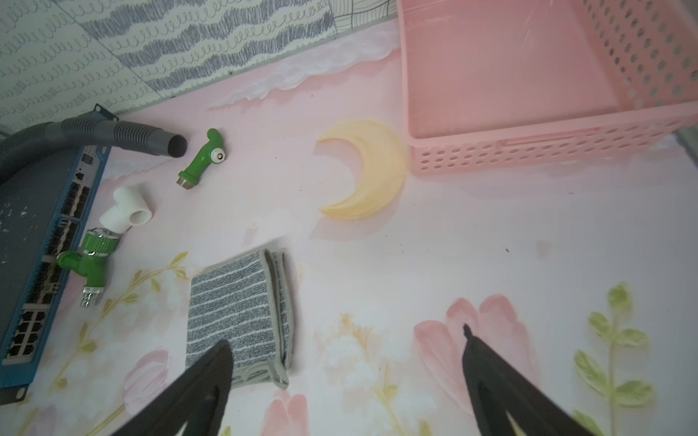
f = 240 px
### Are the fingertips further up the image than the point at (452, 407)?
yes

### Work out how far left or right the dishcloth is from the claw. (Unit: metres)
left 0.135

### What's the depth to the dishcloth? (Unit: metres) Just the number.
0.312

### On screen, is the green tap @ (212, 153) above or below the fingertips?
above

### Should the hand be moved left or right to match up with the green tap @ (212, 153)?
left

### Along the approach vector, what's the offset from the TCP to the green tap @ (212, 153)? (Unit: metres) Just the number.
0.348

